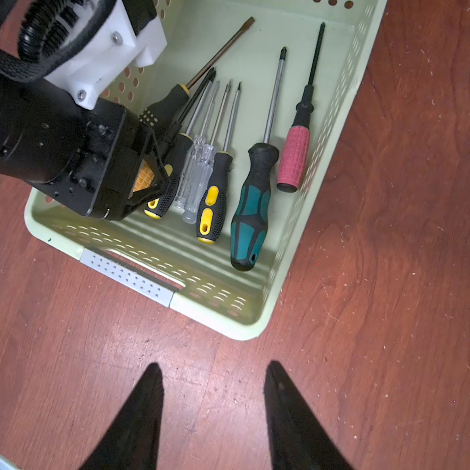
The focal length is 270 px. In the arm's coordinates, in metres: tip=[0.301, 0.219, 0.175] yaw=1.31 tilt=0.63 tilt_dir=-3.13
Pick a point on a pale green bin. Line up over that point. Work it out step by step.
Pale green bin: pixel (219, 305)
Where the gripper would land: (246, 330)
Error right in the image ≈ -0.021 m
Error up in the image ≈ 0.013 m
Image right, in the arm's axes = (cos(yaw), sin(yaw)) = (cos(1.31), sin(1.31)) = (0.258, 0.966)
Image up, in the arm's axes = (-sin(yaw), cos(yaw)) = (-0.966, 0.258)
Move = error right × image right + error up × image up = -0.021 × (0.258, 0.966) + 0.013 × (-0.966, 0.258) = (-0.018, -0.017) m
New position = tip + move = (0.301, 0.219) + (-0.018, -0.017) = (0.283, 0.202) m
Distance to move = √((-0.018)² + (-0.017)²) = 0.025 m
Already lined up (within 0.02 m)? 0.025 ≥ 0.02, so no
